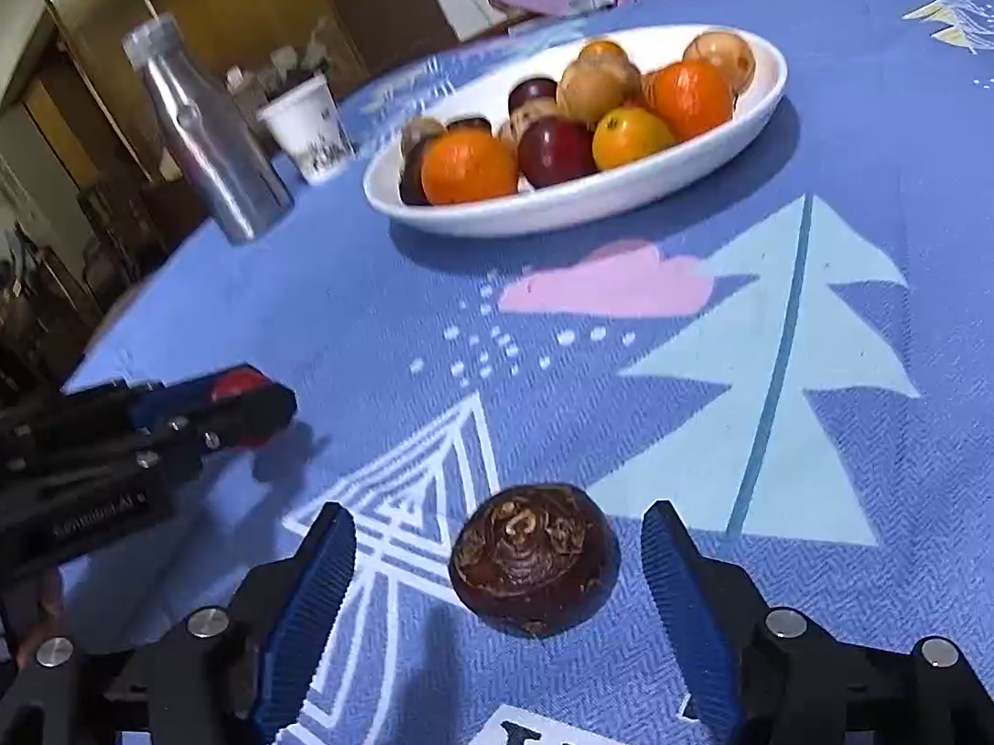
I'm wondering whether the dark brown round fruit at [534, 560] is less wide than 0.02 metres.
no

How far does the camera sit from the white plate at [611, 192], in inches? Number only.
8.6

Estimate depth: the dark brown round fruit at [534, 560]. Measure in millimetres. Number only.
130

